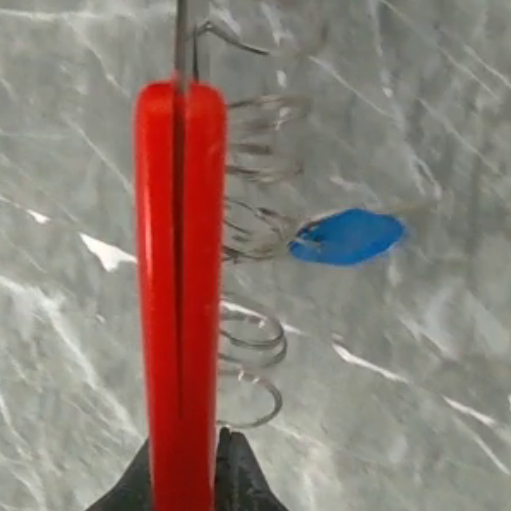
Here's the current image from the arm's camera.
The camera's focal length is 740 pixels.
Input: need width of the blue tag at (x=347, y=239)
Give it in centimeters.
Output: 1.8
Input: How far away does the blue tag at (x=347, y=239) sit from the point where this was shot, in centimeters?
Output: 24.5
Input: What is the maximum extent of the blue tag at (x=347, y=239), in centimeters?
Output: 3.8
